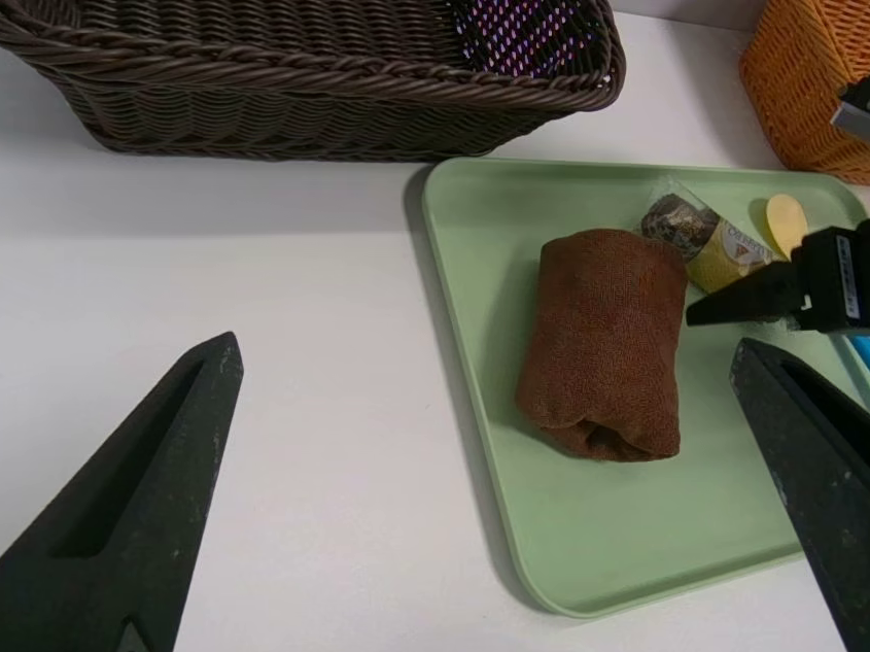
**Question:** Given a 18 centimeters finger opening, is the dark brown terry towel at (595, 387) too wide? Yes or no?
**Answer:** no

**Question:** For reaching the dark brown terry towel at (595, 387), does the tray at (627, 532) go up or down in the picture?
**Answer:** up

